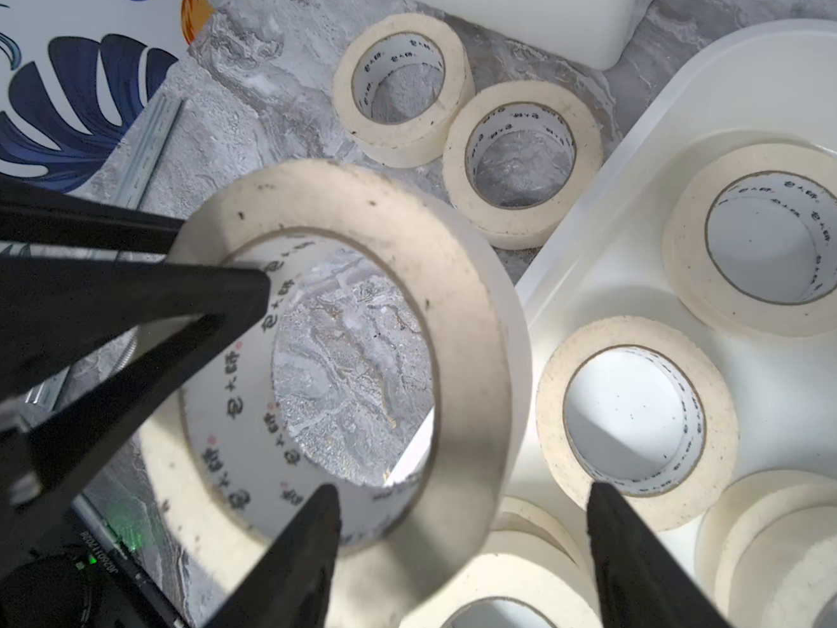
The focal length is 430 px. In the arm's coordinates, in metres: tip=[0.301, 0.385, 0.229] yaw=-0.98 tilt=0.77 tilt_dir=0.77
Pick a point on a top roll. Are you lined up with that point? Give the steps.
Top roll: at (405, 40)
Spot straight below the gripper: (470, 510)
Error right in the picture: about -0.092 m
Error up in the picture: about 0.307 m
Picture right, in the arm's axes = (cos(yaw), sin(yaw)) = (cos(-0.98), sin(-0.98)) = (0.557, -0.830)
Picture up, in the arm's axes = (-sin(yaw), cos(yaw)) = (0.830, 0.557)
Move = error right * picture right + error up * picture up = -0.092 * (0.557, -0.830) + 0.307 * (0.830, 0.557) = (0.204, 0.247) m
New position = tip + move = (0.301, 0.385) + (0.204, 0.247) = (0.505, 0.632) m
Distance to move = sqrt(0.204^2 + 0.247^2) = 0.320 m
Lined up (within 0.02 m)? 0.320 >= 0.02, so no
